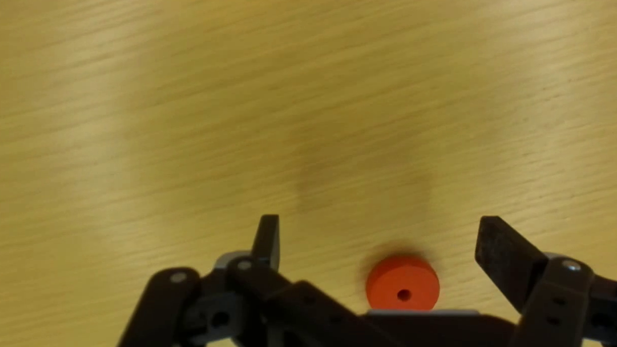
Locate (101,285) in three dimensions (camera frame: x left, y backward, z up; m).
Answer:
(0.109, -0.195, -0.059)

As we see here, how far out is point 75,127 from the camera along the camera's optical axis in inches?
6.61

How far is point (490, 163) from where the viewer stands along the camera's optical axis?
17.6cm

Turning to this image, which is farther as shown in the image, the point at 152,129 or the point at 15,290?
the point at 15,290

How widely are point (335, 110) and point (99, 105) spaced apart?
0.105 m

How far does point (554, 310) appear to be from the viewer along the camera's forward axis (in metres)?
0.087

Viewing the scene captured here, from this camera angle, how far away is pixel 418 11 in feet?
0.507

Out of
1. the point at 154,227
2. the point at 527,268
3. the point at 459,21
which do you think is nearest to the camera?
the point at 527,268

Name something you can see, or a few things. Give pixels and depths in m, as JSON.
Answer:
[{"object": "round red tile", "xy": [402, 281], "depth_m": 0.186}]

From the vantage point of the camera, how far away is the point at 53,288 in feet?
0.640

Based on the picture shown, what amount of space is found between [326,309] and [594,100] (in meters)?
0.162

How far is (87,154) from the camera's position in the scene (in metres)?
0.172

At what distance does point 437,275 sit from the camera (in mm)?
197

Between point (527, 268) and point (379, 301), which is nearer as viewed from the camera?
point (527, 268)

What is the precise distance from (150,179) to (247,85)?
0.065m

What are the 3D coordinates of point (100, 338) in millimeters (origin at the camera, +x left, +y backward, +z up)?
(116, -207, -92)

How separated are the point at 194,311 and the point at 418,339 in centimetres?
6.0

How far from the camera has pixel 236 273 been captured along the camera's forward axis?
11.1cm
